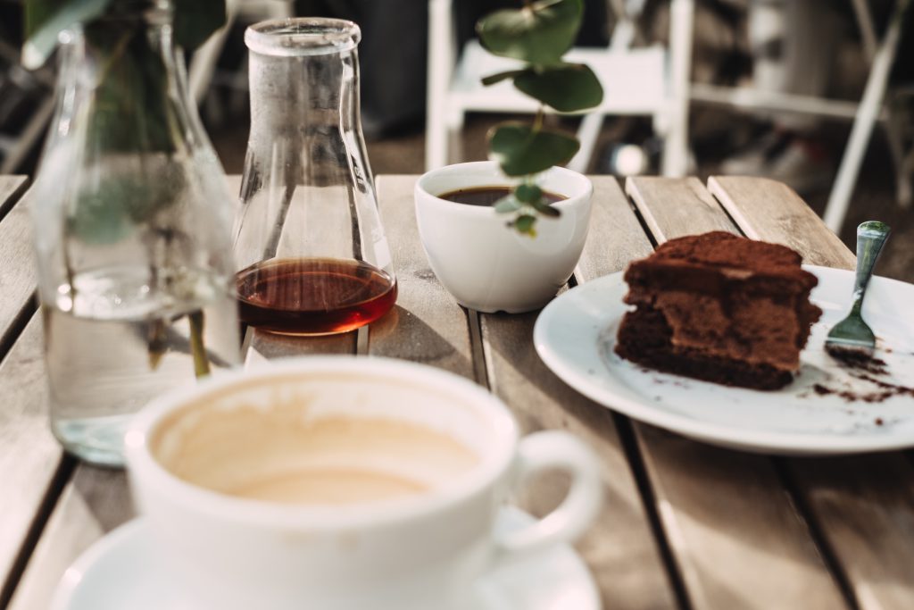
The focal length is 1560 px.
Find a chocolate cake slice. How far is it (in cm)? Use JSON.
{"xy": [719, 310], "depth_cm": 72.8}
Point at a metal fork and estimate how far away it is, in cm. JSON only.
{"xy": [854, 325], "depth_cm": 76.1}
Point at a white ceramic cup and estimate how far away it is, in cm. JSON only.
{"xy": [495, 245], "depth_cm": 78.1}
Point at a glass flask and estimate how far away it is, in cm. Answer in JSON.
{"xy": [308, 186], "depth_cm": 75.7}
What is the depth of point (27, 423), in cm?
69.0
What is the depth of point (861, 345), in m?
0.753
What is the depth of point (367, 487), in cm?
56.2
